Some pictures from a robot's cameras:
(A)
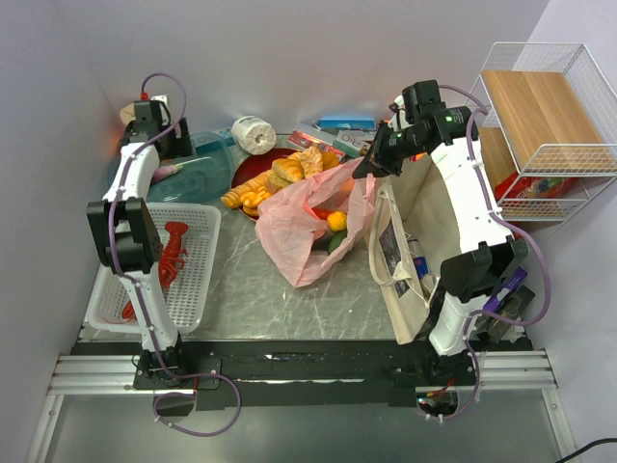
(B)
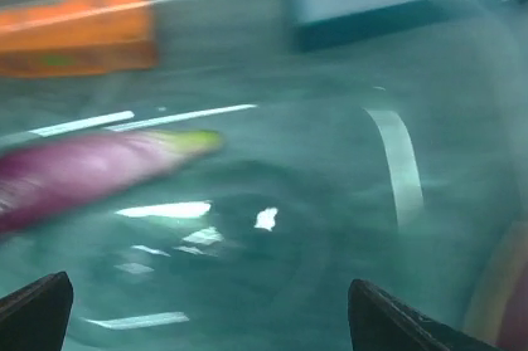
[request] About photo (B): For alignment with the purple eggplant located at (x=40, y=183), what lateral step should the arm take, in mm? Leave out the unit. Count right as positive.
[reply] -93
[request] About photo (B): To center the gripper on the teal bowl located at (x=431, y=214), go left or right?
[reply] right
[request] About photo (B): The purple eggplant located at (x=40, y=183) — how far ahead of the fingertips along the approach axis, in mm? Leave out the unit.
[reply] 100
